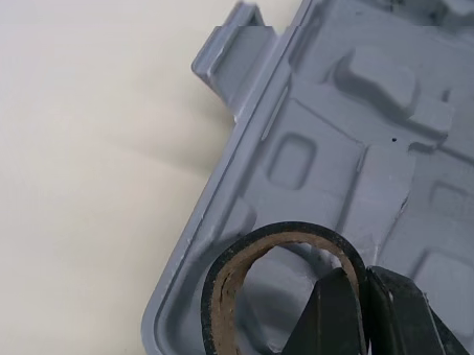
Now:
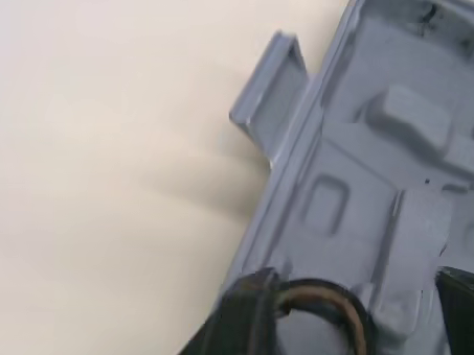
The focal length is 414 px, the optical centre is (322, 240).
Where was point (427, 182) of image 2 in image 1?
[394, 140]
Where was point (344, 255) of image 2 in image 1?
[309, 208]
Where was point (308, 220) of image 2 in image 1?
[274, 176]
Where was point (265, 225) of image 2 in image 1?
[229, 175]
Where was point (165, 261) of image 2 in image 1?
[137, 214]
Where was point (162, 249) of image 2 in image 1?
[134, 202]
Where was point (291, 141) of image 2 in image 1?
[256, 98]
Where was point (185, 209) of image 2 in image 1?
[157, 166]
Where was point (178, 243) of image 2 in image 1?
[149, 198]
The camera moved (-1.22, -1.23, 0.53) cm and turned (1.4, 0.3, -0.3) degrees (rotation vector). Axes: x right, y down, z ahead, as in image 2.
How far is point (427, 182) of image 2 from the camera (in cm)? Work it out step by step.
Match in image 1: (394, 140)
Lens distortion: small
With the camera's turn undone = (394, 140) rotated by (-1.4, -0.3, 0.3) degrees = (392, 151)
Disparity in x = 392 - 427 = -35 px
Pixels from centre = 392 - 322 = 70 px
Depth = (focal length * move right - pixels from centre * move ahead) / disparity = (414 * (-1.22) - 70 * 0.53) / (-35) = (-505.08 - 37.1) / (-35) = -542.18 / (-35) = 15.5 cm
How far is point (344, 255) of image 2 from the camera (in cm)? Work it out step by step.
Match in image 1: (309, 208)
Lens distortion: small
With the camera's turn undone = (309, 208) rotated by (-1.4, -0.3, 0.3) degrees = (307, 218)
Disparity in x = 307 - 344 = -37 px
Pixels from centre = 307 - 322 = -15 px
Depth = (focal length * move right - pixels from centre * move ahead) / disparity = (414 * (-1.22) - (-15) * 0.53) / (-37) = (-505.08 - (-7.95)) / (-37) = -497.13 / (-37) = 13.4 cm
